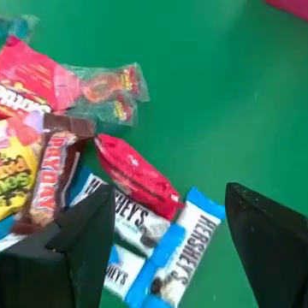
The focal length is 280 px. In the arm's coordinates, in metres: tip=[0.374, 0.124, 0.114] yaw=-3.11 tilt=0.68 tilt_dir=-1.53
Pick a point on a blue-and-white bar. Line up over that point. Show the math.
Blue-and-white bar: pixel (183, 244)
Going straight down, the gripper lands at: (157, 222)
Error right in the picture: about 0.020 m
Error up in the picture: about -0.015 m
Picture right, in the arm's axes = (cos(yaw), sin(yaw)) = (cos(-3.11), sin(-3.11)) = (-1.000, -0.032)
Picture up, in the arm's axes = (-sin(yaw), cos(yaw)) = (0.032, -1.000)
Move = error right * picture right + error up * picture up = 0.020 * (-1.000, -0.032) + (-0.015) * (0.032, -1.000) = (-0.020, 0.014) m
Goal = tip + move = (0.374, 0.124) + (-0.020, 0.014) = (0.354, 0.138) m
Length of the move = sqrt((-0.020)^2 + 0.014^2) = 0.024 m
Lined up to begin with (within 0.02 m)? 0.024 >= 0.02, so no
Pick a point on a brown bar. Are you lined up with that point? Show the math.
Brown bar: pixel (50, 175)
Going straight down, the gripper lands at: (157, 222)
Error right in the picture: about -0.076 m
Error up in the picture: about 0.031 m
Picture right, in the arm's axes = (cos(yaw), sin(yaw)) = (cos(-3.11), sin(-3.11)) = (-1.000, -0.032)
Picture up, in the arm's axes = (-sin(yaw), cos(yaw)) = (0.032, -1.000)
Move = error right * picture right + error up * picture up = -0.076 * (-1.000, -0.032) + 0.031 * (0.032, -1.000) = (0.077, -0.029) m
Goal = tip + move = (0.374, 0.124) + (0.077, -0.029) = (0.451, 0.095) m
Length of the move = sqrt(0.077^2 + (-0.029)^2) = 0.082 m
Lined up (within 0.02 m)? 0.082 >= 0.02, so no
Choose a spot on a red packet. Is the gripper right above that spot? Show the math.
Red packet: pixel (12, 88)
Going straight down, the gripper lands at: (157, 222)
Error right in the picture: about -0.121 m
Error up in the picture: about 0.109 m
Picture right, in the arm's axes = (cos(yaw), sin(yaw)) = (cos(-3.11), sin(-3.11)) = (-1.000, -0.032)
Picture up, in the arm's axes = (-sin(yaw), cos(yaw)) = (0.032, -1.000)
Move = error right * picture right + error up * picture up = -0.121 * (-1.000, -0.032) + 0.109 * (0.032, -1.000) = (0.124, -0.105) m
Goal = tip + move = (0.374, 0.124) + (0.124, -0.105) = (0.498, 0.019) m
Length of the move = sqrt(0.124^2 + (-0.105)^2) = 0.162 m
Lined up (within 0.02 m)? 0.162 >= 0.02, so no
